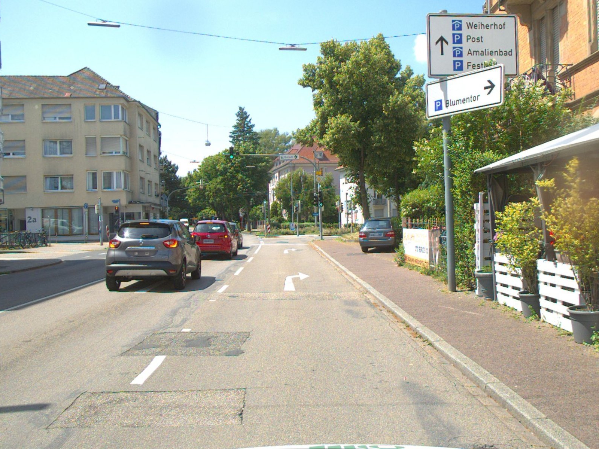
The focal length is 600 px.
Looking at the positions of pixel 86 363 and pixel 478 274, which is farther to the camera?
pixel 478 274

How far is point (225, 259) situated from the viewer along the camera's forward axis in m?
26.0

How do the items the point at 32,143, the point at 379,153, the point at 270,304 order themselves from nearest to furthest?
the point at 270,304, the point at 379,153, the point at 32,143

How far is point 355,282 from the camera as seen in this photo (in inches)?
621

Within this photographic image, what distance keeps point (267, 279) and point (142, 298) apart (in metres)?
4.62

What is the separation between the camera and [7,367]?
22.1 feet

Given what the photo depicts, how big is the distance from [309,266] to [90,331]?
13.4 metres

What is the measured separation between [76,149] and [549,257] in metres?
52.0

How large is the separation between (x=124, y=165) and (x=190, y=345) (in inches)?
1938

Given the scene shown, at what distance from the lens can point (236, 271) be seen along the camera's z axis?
1972 centimetres

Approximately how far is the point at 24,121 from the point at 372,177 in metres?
31.7

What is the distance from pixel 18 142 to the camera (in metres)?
53.8

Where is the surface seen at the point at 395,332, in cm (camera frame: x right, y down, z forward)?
(136, 146, 853)

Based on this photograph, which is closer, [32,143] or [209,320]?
[209,320]

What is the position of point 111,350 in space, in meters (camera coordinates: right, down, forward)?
(-2.30, 1.47, 7.51)

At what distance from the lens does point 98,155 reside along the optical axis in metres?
54.3

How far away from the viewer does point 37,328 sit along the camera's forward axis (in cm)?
918

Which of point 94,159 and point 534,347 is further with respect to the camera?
point 94,159

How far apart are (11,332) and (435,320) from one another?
628 cm

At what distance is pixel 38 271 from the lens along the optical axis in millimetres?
22122

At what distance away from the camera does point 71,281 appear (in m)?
17.3

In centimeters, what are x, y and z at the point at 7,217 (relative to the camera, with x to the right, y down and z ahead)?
(-2541, -58, 5378)

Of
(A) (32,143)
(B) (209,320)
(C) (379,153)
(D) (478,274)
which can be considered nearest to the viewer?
(B) (209,320)
